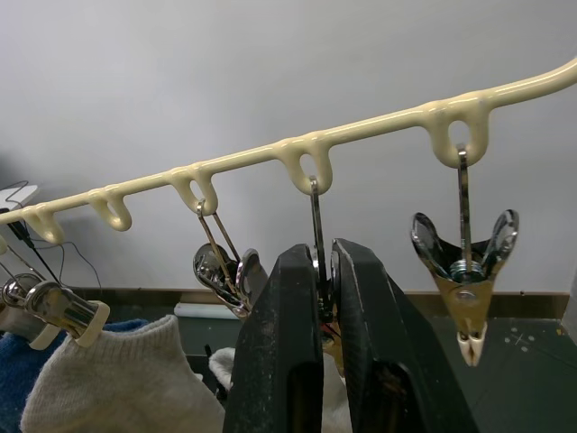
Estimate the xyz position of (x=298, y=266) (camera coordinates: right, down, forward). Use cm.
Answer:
(0.2, 1.2, 8.3)

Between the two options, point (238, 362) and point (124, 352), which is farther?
point (124, 352)

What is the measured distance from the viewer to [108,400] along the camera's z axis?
17.8cm

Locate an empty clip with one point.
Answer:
[464,280]

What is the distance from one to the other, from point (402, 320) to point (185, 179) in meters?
0.090

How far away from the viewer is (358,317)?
0.232ft

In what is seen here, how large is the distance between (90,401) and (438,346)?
0.574 feet

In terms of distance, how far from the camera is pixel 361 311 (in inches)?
2.73

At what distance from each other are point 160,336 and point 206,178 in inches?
4.33

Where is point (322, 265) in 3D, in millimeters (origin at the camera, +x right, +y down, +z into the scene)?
(9, 15, 102)

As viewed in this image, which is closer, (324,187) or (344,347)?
(344,347)

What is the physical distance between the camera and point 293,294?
7.4cm

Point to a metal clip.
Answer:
(316, 271)

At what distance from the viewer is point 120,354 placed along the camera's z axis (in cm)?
17.6

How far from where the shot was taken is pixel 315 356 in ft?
0.201

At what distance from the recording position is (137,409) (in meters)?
0.194

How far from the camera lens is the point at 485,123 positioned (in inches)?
4.05
